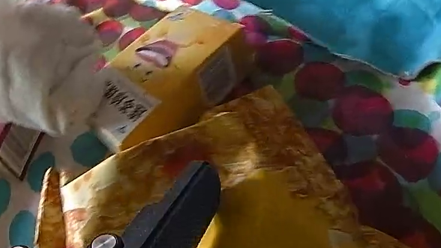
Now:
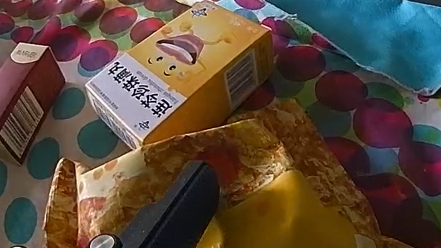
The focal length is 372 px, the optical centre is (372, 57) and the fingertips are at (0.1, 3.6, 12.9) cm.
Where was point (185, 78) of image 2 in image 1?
[160, 81]
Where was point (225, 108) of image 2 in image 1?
[199, 107]
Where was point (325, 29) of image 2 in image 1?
[302, 22]
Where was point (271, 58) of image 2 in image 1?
[248, 55]
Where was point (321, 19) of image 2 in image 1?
[298, 12]
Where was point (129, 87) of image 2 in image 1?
[109, 96]
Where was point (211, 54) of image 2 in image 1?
[185, 56]
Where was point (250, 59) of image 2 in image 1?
[224, 57]
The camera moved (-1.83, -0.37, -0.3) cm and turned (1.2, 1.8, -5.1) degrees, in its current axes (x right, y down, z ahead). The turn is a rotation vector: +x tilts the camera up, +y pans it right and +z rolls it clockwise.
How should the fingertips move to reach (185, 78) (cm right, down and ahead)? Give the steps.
Match in image 1: (160, 81)
Lens distortion: too large to triangulate
Depth by eye ≈ 14.5 cm
Right of the camera ≈ -8.0 cm
Down from the camera ≈ 0.9 cm
From the fingertips = (right, down, depth) − fingertips = (-8.0, 0.9, 14.5) − (0.1, 3.6, 12.9) = (-8.1, -2.7, 1.6) cm
If I closed now, would that point be between the fingertips? no
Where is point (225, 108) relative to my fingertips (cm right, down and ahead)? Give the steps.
Match in image 1: (199, 107)
Lens distortion: too large to triangulate
Depth by eye ≈ 16.2 cm
Right of the camera ≈ -6.8 cm
Down from the camera ≈ 2.4 cm
From the fingertips = (right, down, depth) − fingertips = (-6.8, 2.4, 16.2) − (0.1, 3.6, 12.9) = (-6.9, -1.2, 3.3) cm
If I closed now, would that point be between the fingertips? no
